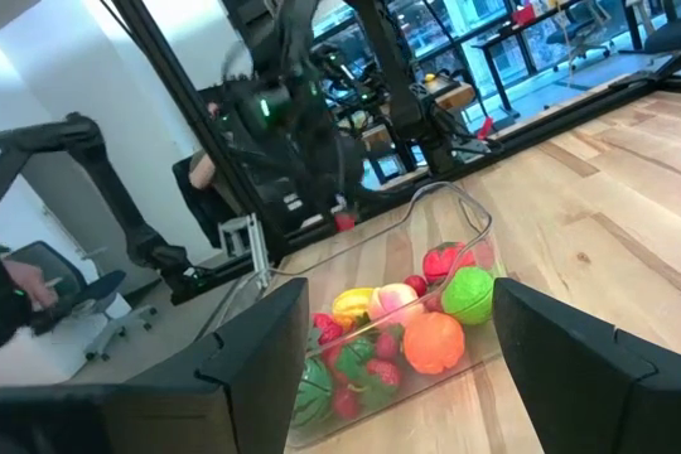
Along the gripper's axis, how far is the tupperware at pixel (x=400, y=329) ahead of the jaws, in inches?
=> Still 6.4 in.
